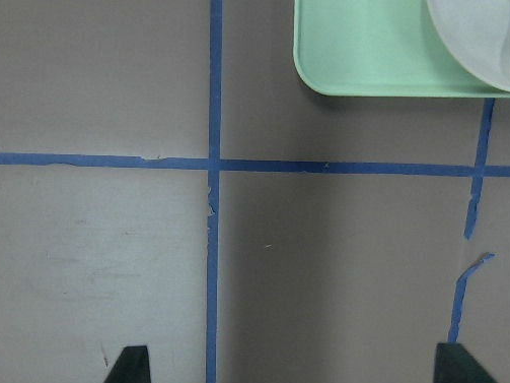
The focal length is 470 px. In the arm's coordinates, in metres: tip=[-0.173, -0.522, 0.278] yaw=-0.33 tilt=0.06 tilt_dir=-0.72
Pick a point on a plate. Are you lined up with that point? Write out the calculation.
Plate: pixel (475, 29)
Going straight down, the gripper lands at: (258, 215)
Gap right in the picture ≈ 0.182 m
Gap up in the picture ≈ 0.152 m
Picture right, in the arm's axes = (cos(yaw), sin(yaw)) = (cos(-0.33), sin(-0.33)) = (0.946, -0.324)
Picture up, in the arm's axes = (-sin(yaw), cos(yaw)) = (0.324, 0.946)
Move = gap right × picture right + gap up × picture up = 0.182 × (0.946, -0.324) + 0.152 × (0.324, 0.946) = (0.221, 0.085) m
Target = tip + move = (-0.173, -0.522) + (0.221, 0.085) = (0.048, -0.437) m
Length of the move = √(0.221² + 0.085²) = 0.237 m
Lined up (within 0.02 m)? 0.237 ≥ 0.02, so no
